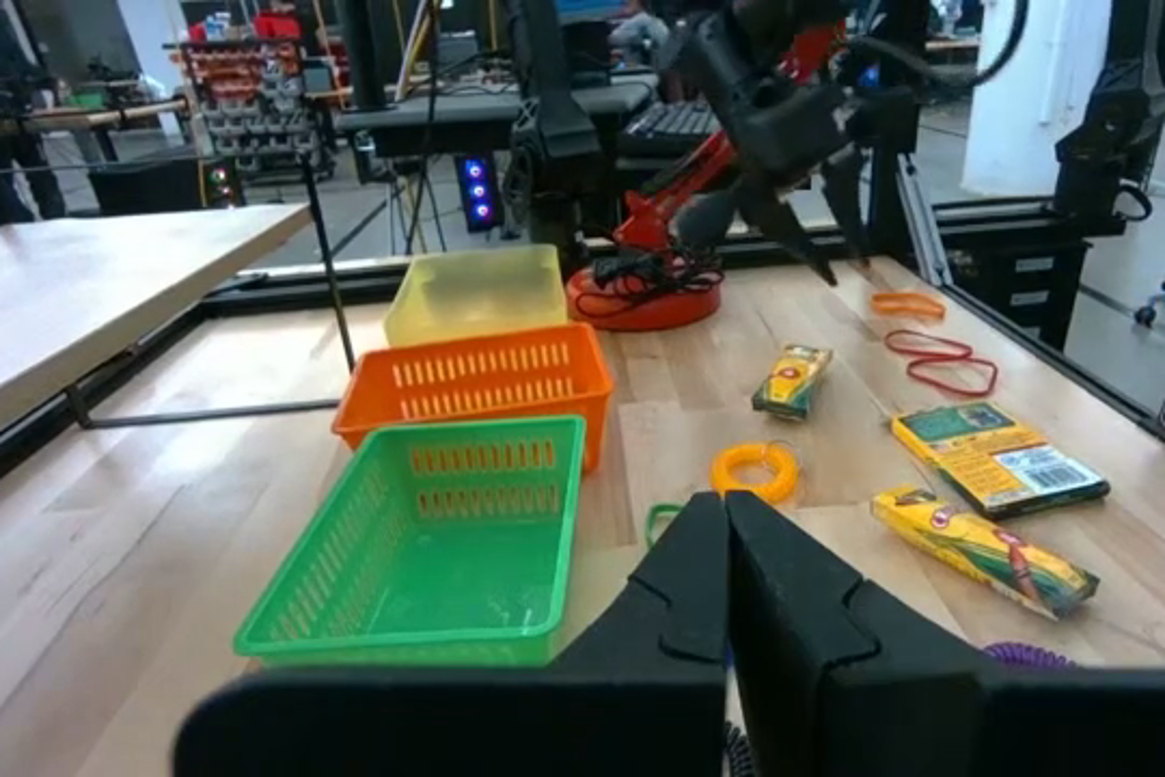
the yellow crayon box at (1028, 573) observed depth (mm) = 294
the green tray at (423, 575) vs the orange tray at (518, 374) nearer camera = green tray
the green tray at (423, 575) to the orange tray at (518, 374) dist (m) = 0.17
